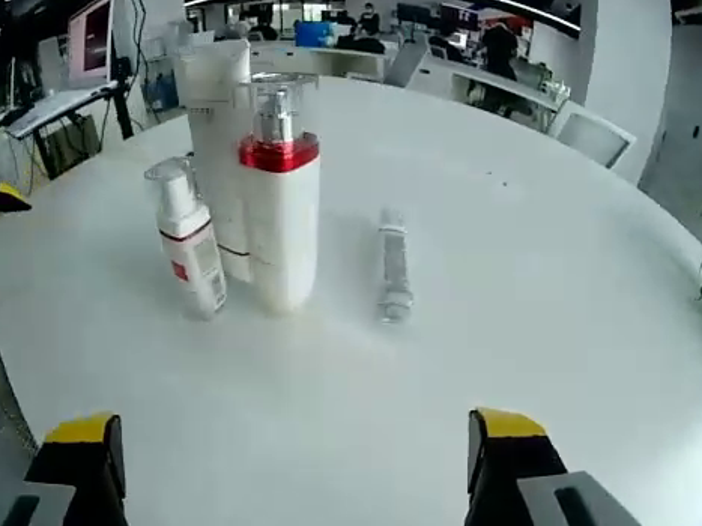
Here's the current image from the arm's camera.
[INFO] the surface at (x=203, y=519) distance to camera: 118 millimetres
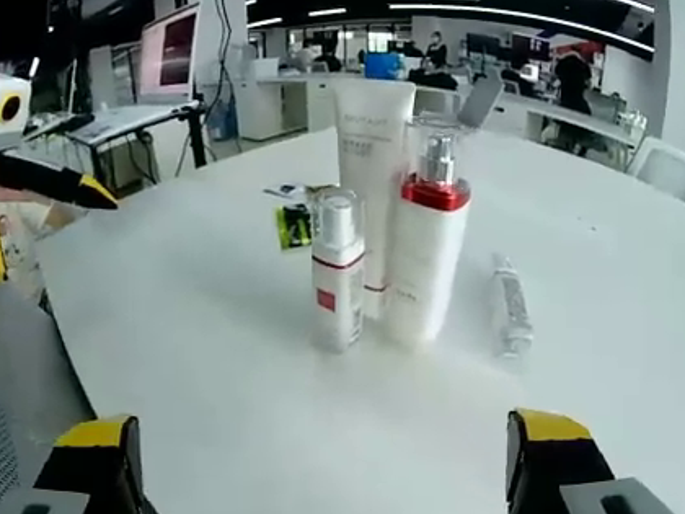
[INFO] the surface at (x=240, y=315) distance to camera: 291 millimetres
